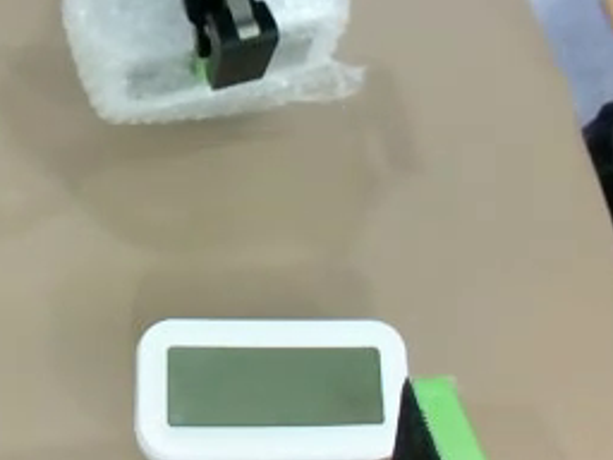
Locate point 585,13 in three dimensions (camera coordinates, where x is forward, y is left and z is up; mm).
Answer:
(1895, -650, 477)

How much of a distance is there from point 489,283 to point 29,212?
0.277 metres

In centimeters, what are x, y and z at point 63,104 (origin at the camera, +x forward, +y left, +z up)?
(52.1, 14.9, 7.7)

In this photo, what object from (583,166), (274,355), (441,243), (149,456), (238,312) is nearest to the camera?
(149,456)

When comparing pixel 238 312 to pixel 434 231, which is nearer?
pixel 238 312

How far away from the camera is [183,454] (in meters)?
0.407

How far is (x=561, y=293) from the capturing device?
534 millimetres

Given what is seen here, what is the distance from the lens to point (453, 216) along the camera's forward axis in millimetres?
541

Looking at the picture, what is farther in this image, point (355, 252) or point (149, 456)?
point (355, 252)

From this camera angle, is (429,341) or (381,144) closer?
(429,341)

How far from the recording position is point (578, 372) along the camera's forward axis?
20.26 inches

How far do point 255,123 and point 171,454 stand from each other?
0.222 meters

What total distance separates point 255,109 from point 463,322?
0.180 metres

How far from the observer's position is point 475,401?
495 mm

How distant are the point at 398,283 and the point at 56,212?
0.205m

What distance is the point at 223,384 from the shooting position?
0.424 meters

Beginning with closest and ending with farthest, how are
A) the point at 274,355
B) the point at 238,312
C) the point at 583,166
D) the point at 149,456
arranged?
the point at 149,456 → the point at 274,355 → the point at 238,312 → the point at 583,166

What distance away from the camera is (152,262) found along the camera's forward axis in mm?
491

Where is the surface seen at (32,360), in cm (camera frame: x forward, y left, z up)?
(45.4, 14.6, -7.2)

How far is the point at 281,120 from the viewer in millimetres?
546

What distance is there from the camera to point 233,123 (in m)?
0.538

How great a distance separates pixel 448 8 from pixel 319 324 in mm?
280

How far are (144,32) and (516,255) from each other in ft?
0.870
